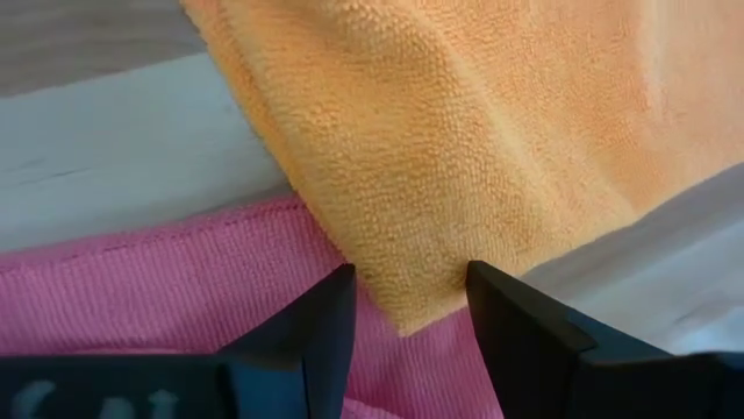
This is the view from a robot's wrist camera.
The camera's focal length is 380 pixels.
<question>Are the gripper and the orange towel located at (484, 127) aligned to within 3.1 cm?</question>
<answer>No</answer>
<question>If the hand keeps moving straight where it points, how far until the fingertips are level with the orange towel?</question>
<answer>Something like 2.7 cm.</answer>
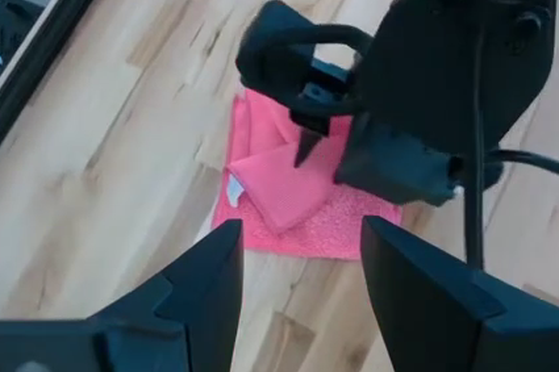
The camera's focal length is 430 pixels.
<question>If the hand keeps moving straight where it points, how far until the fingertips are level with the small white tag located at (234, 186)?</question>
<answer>Something like 25.8 cm.</answer>
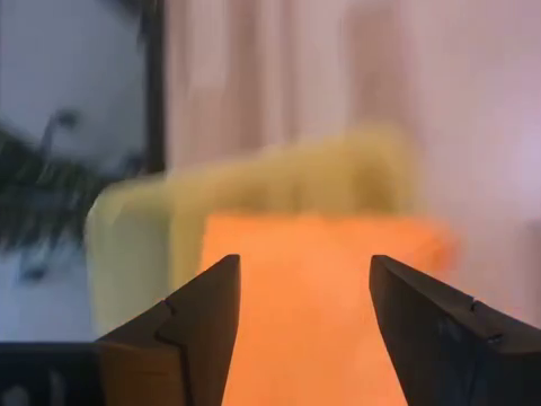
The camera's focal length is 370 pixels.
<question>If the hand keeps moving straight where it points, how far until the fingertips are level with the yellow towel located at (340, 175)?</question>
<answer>Something like 12.8 cm.</answer>
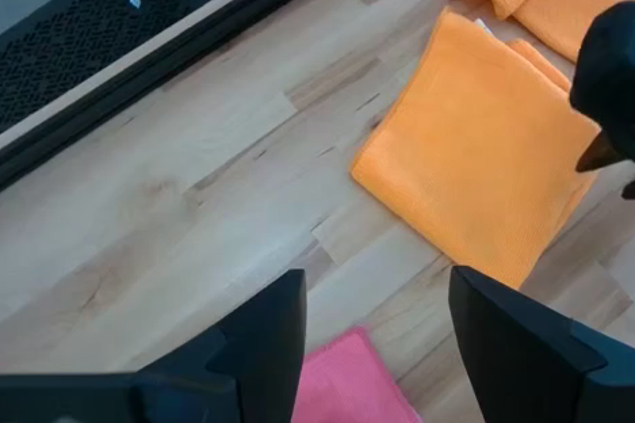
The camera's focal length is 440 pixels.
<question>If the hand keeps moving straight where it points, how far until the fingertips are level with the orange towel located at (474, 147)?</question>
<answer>Something like 27.5 cm.</answer>
